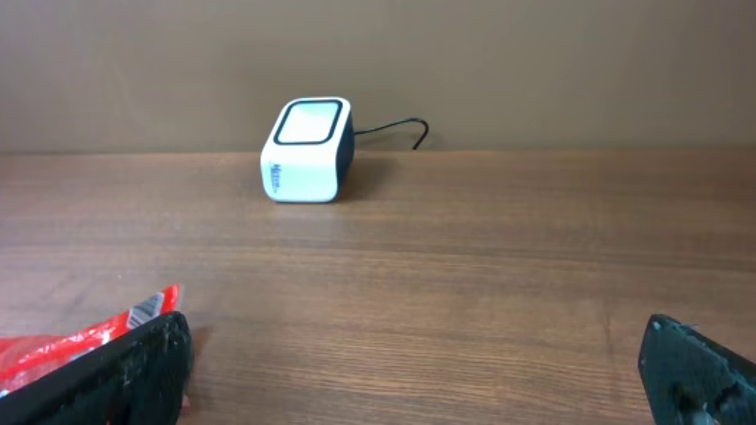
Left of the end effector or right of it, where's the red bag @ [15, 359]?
Left

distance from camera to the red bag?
About 0.303 meters

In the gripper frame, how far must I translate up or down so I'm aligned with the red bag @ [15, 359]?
0.171 meters down

